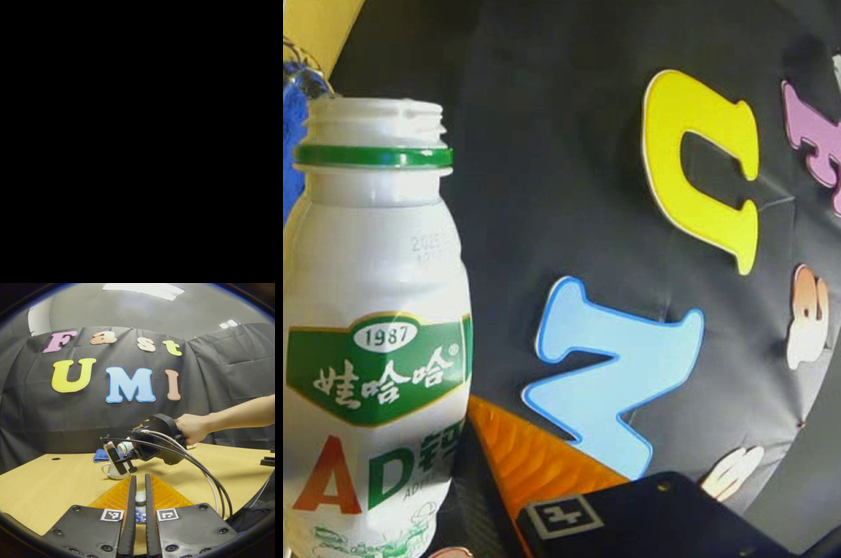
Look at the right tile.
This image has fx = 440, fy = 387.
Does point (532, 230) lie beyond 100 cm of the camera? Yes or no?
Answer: No
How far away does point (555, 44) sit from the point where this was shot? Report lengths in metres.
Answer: 0.559 m
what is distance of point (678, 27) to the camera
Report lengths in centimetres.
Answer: 62.4 cm
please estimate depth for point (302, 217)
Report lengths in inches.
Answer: 3.2 in
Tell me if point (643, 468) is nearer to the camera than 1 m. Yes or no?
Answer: Yes
